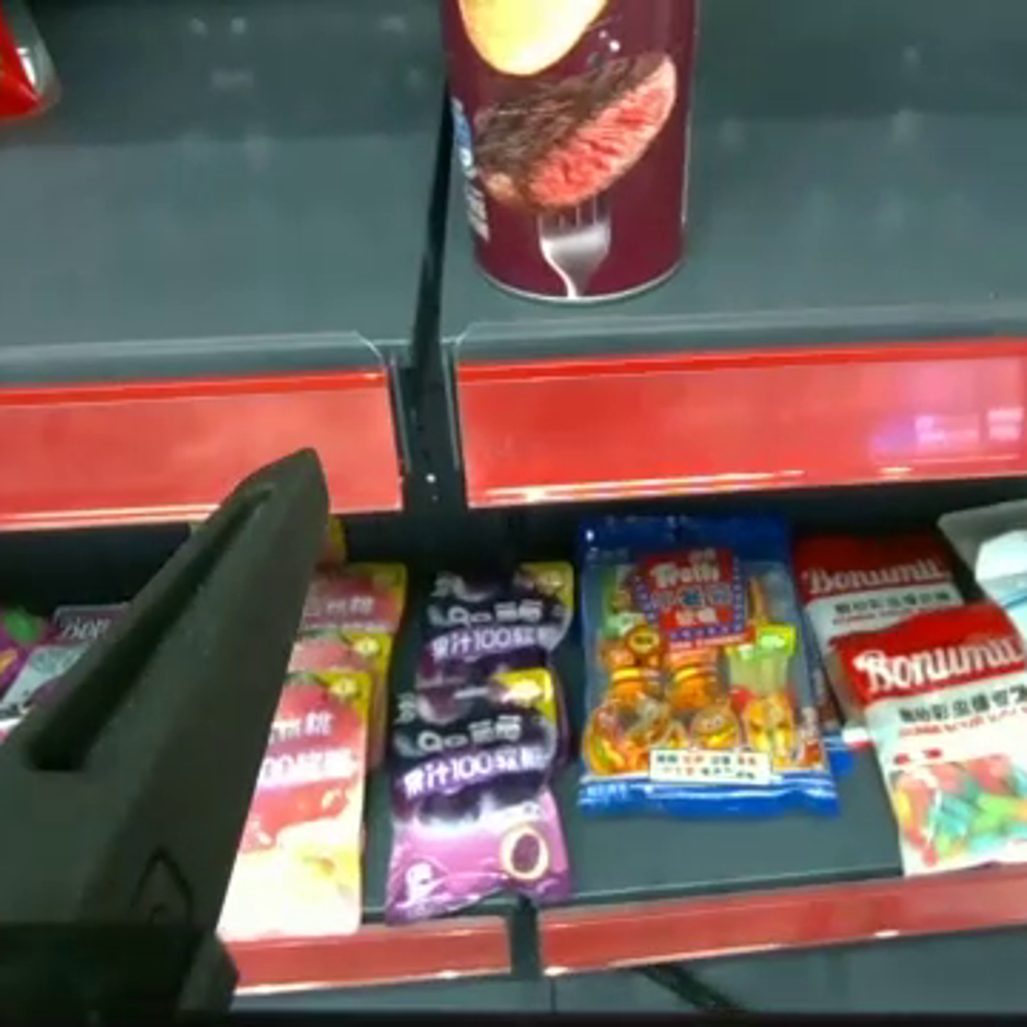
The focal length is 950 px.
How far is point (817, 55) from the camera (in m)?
0.41
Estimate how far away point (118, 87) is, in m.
0.39
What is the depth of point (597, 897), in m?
0.57
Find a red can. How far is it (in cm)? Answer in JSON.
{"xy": [571, 69], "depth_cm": 22.5}
